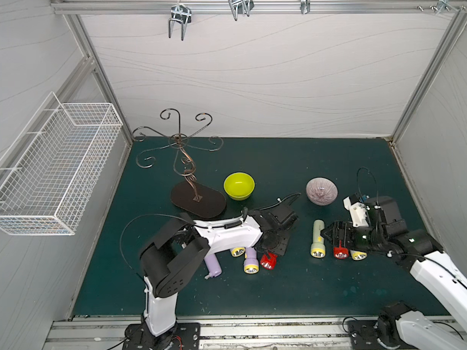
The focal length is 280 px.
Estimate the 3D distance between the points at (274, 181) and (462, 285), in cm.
63.6
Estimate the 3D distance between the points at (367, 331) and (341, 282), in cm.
14.3
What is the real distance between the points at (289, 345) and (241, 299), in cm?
17.3
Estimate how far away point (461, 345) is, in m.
0.520
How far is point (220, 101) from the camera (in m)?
1.118
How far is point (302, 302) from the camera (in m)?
0.810
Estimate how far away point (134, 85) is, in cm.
105.1
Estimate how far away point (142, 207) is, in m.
1.017
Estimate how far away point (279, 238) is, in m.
0.801
